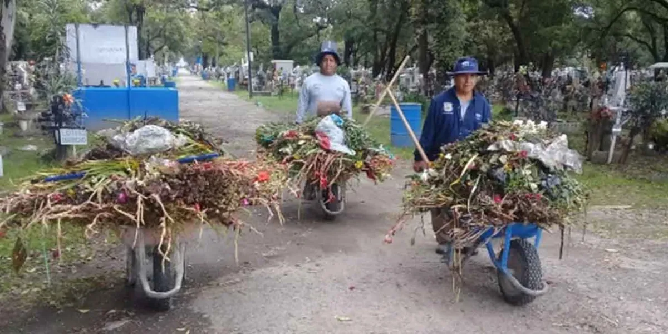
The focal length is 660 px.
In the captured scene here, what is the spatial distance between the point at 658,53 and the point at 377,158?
108 feet

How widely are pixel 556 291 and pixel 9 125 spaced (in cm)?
1458

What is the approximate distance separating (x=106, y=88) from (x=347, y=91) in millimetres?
9170

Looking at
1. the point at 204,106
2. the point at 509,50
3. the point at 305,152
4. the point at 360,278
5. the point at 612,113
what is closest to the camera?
the point at 360,278

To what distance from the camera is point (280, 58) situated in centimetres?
4022

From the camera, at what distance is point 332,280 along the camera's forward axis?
517 cm

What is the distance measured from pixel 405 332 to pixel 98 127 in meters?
12.0

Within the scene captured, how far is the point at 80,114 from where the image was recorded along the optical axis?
10836 mm

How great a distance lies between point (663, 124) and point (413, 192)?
354 inches

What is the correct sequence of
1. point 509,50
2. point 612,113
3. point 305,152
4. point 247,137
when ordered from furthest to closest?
1. point 509,50
2. point 247,137
3. point 612,113
4. point 305,152

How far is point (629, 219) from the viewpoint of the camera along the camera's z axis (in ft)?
24.8

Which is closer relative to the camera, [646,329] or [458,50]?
[646,329]

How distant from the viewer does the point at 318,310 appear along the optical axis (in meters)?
4.54

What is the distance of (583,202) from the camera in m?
4.59

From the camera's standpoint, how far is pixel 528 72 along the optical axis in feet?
73.4

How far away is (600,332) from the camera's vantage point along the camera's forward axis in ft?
13.9

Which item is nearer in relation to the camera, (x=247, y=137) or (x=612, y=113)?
(x=612, y=113)

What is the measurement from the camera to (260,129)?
7.31 meters

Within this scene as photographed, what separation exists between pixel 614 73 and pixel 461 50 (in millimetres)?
5262

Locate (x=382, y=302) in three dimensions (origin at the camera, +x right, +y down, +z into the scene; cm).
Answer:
(35, 97, 471)

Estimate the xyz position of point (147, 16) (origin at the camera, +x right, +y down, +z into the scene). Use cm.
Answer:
(-1302, -1045, 4578)

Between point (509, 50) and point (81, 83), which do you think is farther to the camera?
point (509, 50)

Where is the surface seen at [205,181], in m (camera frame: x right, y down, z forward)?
(-0.79, 0.09, 4.05)
